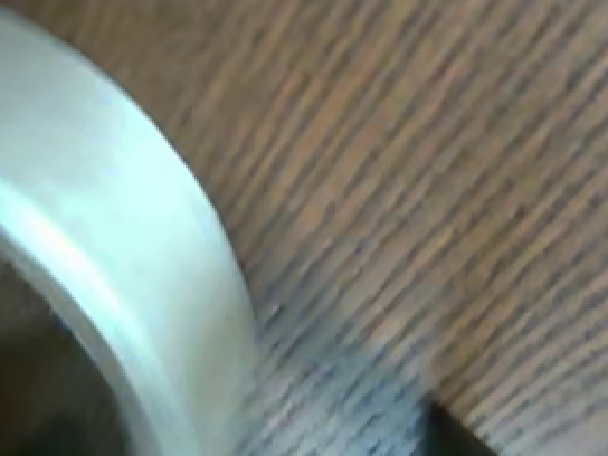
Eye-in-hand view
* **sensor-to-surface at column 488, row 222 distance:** 3.4 inches
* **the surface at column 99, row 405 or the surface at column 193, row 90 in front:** the surface at column 193, row 90
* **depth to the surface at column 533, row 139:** 3.1 inches
